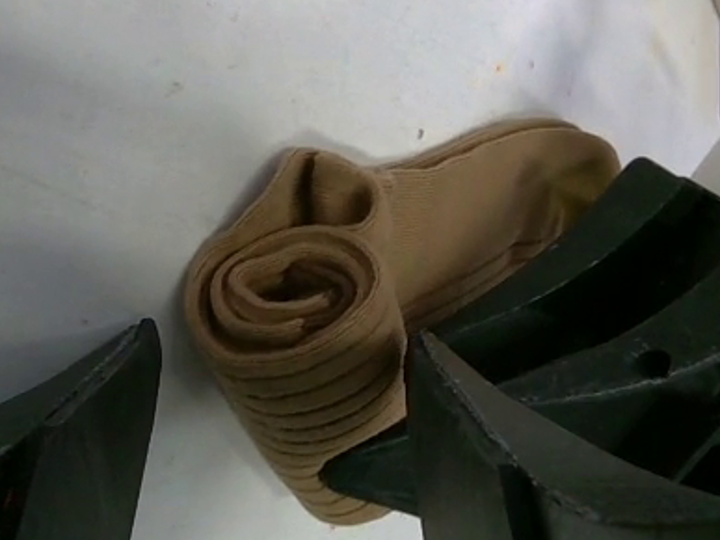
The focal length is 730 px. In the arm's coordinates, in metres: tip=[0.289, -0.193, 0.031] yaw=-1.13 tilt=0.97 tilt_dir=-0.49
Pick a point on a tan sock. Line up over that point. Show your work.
Tan sock: pixel (350, 257)
Going straight down, the gripper lands at: (257, 335)
Offset right in the picture ≈ 0.023 m
Offset up in the picture ≈ 0.012 m
Picture right, in the arm's axes = (cos(yaw), sin(yaw)) = (cos(-1.13), sin(-1.13)) = (0.427, -0.904)
Picture up, in the arm's axes = (-sin(yaw), cos(yaw)) = (0.904, 0.427)
Move = offset right × picture right + offset up × picture up = 0.023 × (0.427, -0.904) + 0.012 × (0.904, 0.427) = (0.021, -0.016) m
New position = tip + move = (0.289, -0.193) + (0.021, -0.016) = (0.310, -0.209) m
Distance to move = √(0.021² + (-0.016)²) = 0.026 m
Lined up to begin with (within 0.02 m)? 0.026 ≥ 0.02, so no
